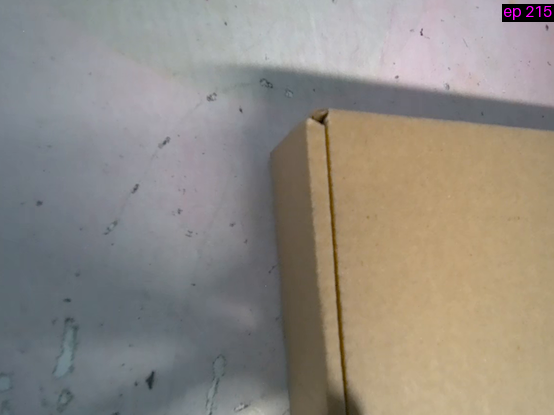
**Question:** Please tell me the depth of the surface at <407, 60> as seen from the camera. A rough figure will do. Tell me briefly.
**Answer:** Depth: 0.16 metres.

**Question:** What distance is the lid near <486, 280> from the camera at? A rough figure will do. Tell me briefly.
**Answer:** Roughly 0.11 metres from the viewpoint.

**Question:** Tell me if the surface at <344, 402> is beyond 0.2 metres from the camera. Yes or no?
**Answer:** No

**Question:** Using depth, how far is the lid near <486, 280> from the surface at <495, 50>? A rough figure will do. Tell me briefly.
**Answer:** About 0.13 metres.

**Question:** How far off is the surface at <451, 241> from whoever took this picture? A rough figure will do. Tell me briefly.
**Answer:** Looks like 0.11 metres.

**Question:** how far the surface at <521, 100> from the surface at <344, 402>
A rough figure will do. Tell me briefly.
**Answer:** About 0.19 metres apart.

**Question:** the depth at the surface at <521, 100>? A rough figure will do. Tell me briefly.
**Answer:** Maybe 0.18 metres.

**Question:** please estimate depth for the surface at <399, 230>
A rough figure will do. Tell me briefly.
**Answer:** Somewhere near 0.10 metres.

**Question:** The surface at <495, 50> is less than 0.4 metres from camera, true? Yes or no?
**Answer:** Yes

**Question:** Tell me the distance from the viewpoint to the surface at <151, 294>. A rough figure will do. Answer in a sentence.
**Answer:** I'd estimate 0.12 metres.

